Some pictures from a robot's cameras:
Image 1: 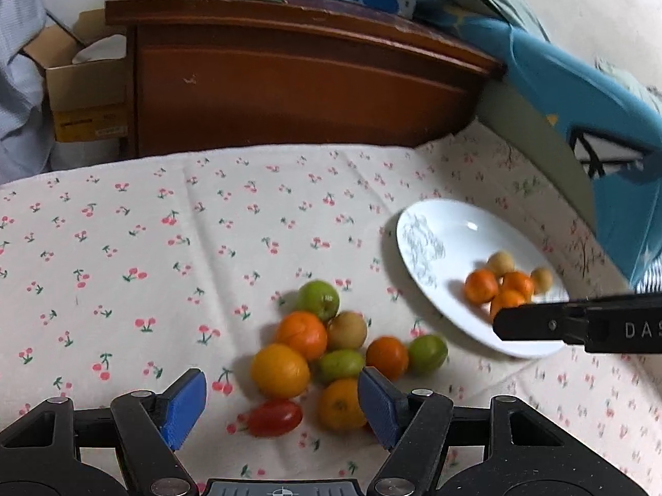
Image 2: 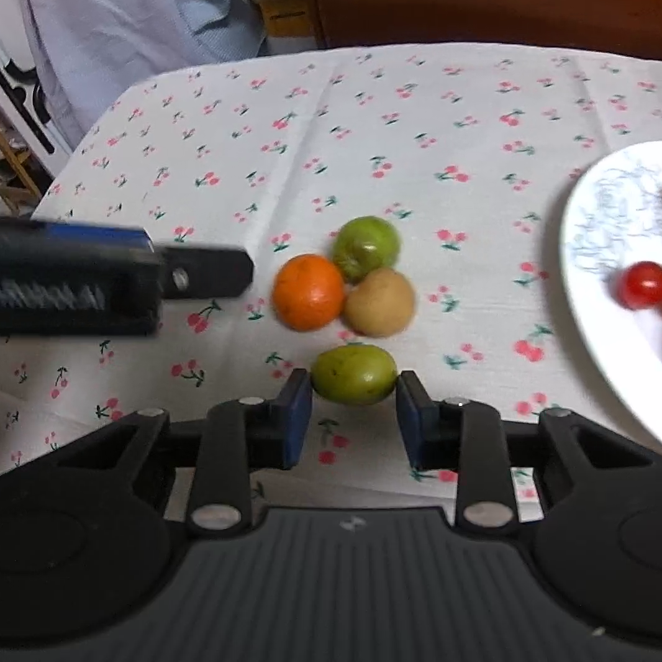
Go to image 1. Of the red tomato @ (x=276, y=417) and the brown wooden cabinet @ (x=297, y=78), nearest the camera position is the red tomato.
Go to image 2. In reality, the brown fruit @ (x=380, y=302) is 3.1 cm wide.
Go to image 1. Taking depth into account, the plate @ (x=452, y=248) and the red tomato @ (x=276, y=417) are 25.7 cm apart.
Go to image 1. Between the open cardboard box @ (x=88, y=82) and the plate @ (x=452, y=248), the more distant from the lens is the open cardboard box.
